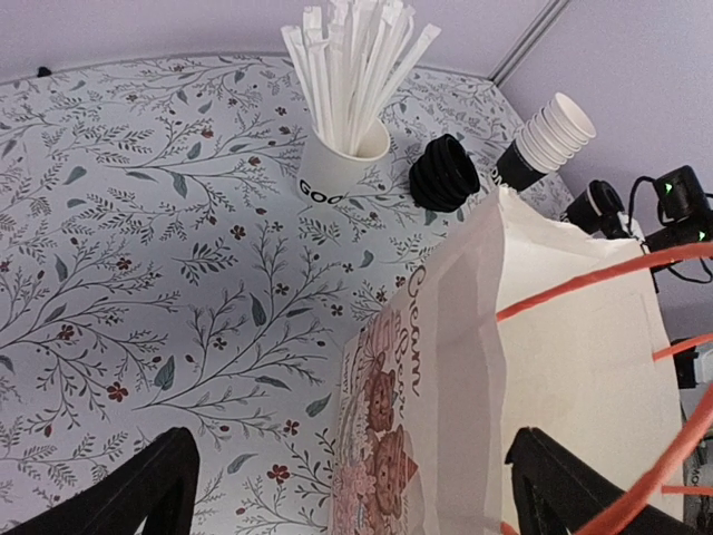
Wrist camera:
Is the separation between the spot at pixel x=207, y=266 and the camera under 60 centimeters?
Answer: Yes.
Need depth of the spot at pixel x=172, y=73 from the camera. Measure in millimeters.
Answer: 463 millimeters.
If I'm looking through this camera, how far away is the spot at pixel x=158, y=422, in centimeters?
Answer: 28.4 centimeters.
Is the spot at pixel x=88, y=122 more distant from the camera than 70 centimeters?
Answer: No.
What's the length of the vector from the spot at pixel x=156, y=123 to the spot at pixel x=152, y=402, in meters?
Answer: 0.335 meters.
